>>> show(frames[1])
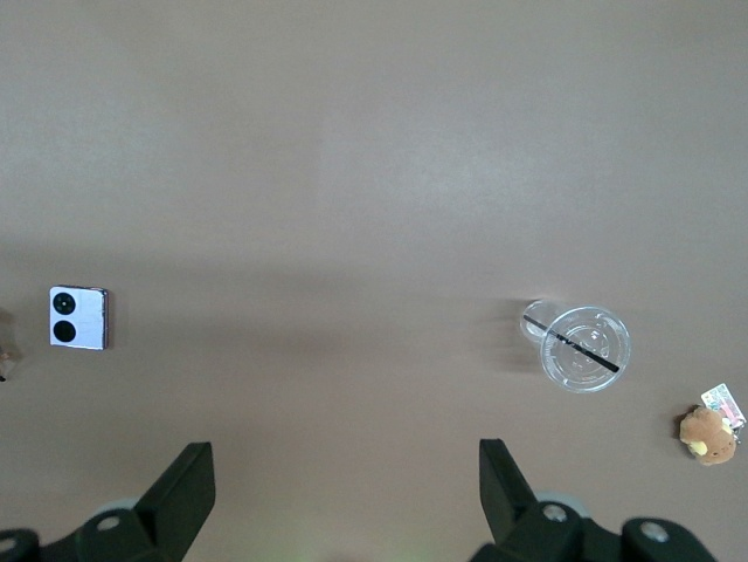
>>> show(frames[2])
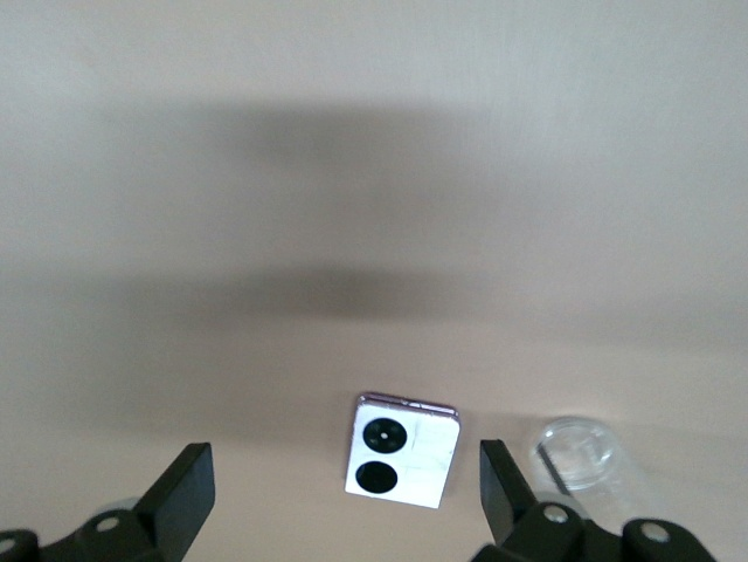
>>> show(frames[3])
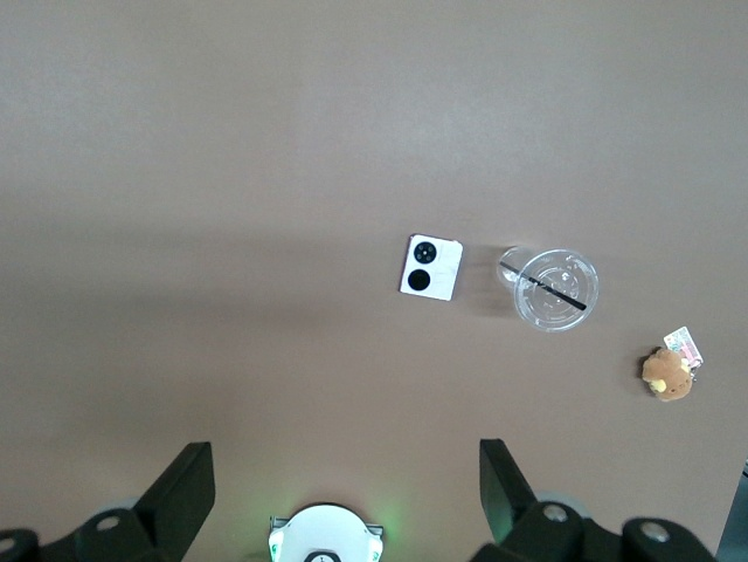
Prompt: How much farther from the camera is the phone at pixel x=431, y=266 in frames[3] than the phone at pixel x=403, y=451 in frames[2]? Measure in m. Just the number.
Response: 0.312

